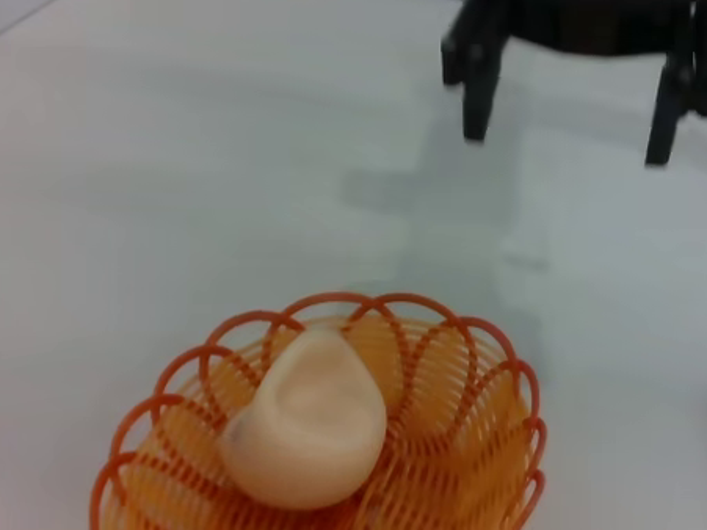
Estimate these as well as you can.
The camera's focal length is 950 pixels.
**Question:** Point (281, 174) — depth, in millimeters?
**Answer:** 562 millimeters

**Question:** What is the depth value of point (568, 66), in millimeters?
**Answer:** 734 millimeters

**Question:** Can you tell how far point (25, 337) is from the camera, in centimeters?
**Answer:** 42.6 centimeters

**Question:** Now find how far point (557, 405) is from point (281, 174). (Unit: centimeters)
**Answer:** 23.1 centimeters

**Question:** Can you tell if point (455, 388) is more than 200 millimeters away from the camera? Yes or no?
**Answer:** yes

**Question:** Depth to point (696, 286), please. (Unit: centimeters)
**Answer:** 49.1 centimeters

